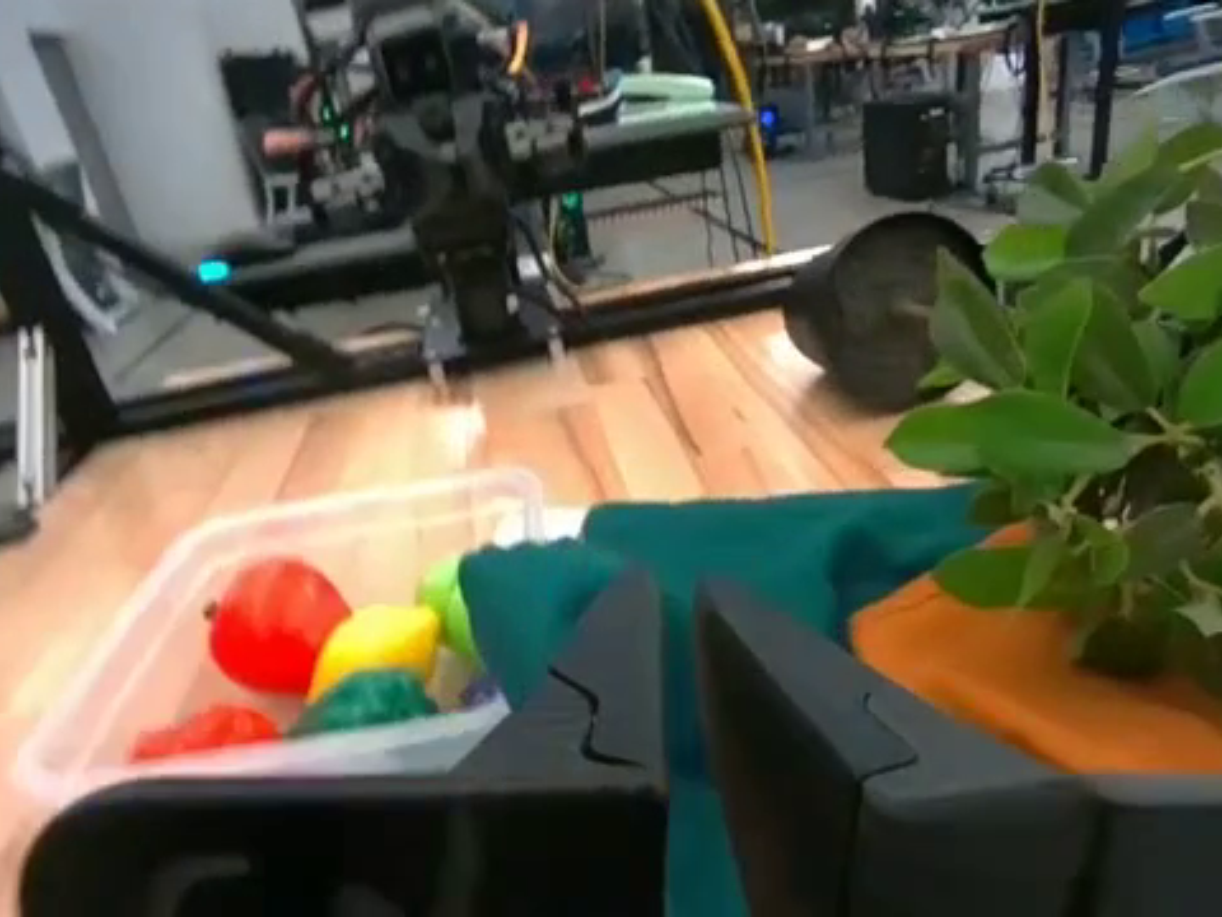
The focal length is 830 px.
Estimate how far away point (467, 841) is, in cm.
3.7
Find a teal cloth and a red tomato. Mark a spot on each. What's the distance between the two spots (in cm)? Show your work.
Teal cloth: at (823, 551), depth ~ 36.6 cm
Red tomato: at (278, 610), depth ~ 34.2 cm
Difference in the image plane ~ 23.3 cm
Depth difference = 36.6 - 34.2 = 2.4 cm
Distance = sqrt(difference in the image plane**2 + depth difference**2) = sqrt(23.3**2 + 2.4**2) = 23.4 cm
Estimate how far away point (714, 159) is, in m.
1.03
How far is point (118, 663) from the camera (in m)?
0.31
